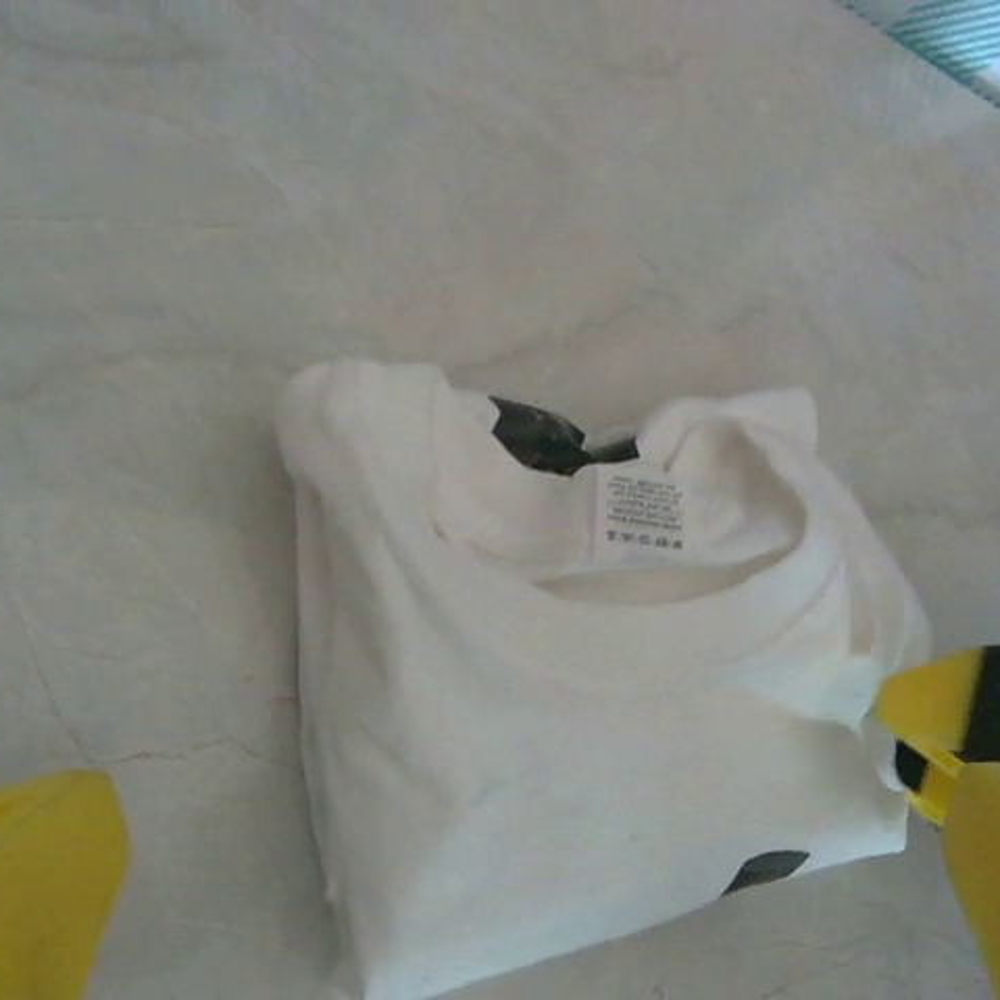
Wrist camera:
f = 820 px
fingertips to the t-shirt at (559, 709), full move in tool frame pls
0.3 inches to the right, 2.7 inches down, 3.9 inches forward

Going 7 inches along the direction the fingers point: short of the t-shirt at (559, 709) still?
no

